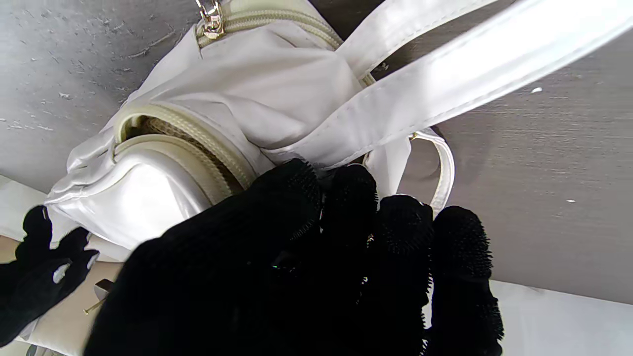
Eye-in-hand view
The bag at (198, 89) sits 4.7 in from the camera.
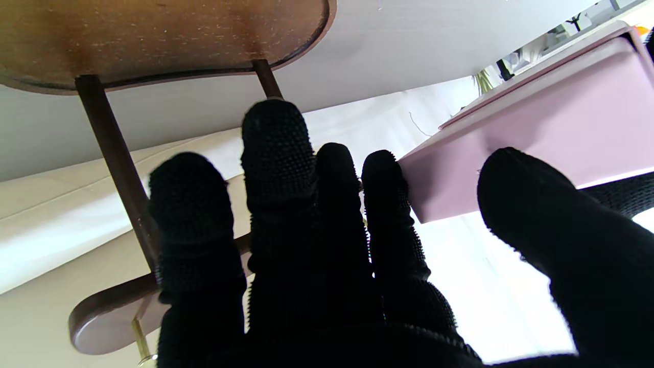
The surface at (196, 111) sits 13.2 in from the camera.
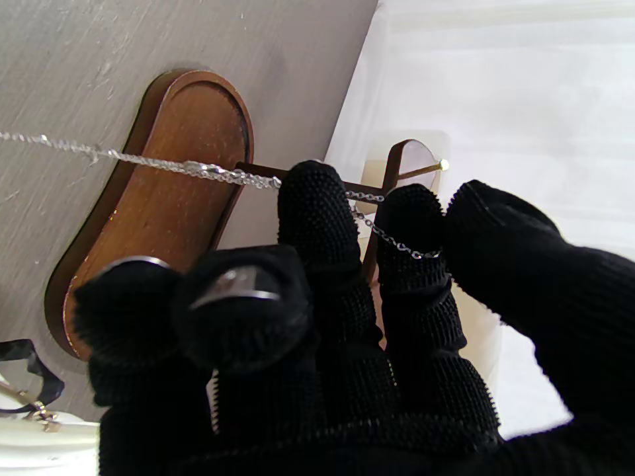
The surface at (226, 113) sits 12.9 in from the camera.
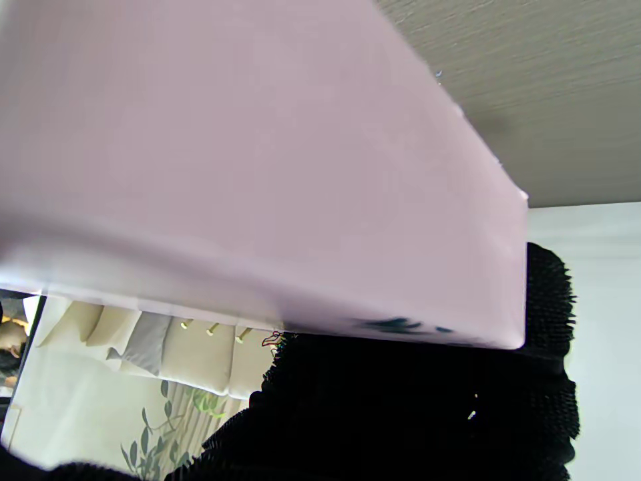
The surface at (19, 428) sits 28.9 in from the camera.
